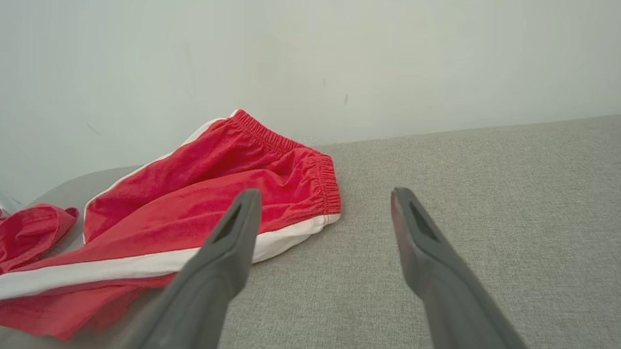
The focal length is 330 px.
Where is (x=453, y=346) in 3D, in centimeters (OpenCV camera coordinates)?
(2.8, 3.4, 6.3)

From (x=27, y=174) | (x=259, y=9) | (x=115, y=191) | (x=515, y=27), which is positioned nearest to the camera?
(x=115, y=191)

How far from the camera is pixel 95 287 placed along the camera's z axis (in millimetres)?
247

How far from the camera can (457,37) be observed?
0.459 m

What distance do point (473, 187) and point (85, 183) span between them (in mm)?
562

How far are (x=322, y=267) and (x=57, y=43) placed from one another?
27.27 inches

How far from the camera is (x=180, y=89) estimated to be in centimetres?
61.9

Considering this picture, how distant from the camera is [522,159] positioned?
0.297 metres

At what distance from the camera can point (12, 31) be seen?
0.633m

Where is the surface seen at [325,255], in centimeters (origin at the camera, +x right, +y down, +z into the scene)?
(1.2, 6.3, 25.5)

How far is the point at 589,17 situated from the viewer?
0.402 meters

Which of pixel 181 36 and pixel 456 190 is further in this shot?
pixel 181 36

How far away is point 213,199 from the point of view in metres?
0.292

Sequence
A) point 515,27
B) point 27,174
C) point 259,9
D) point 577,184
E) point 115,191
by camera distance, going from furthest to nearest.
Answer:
point 27,174
point 259,9
point 515,27
point 115,191
point 577,184

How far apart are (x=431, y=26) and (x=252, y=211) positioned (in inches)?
18.51

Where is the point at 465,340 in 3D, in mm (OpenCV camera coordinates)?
(30, 32, 62)

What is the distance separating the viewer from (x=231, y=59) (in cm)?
56.2

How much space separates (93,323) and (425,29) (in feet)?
1.663

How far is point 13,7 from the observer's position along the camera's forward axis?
60.4cm

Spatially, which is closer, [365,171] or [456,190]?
[456,190]

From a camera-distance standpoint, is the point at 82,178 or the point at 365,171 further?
the point at 82,178

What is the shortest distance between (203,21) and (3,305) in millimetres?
453

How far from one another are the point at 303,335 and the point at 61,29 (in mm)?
705
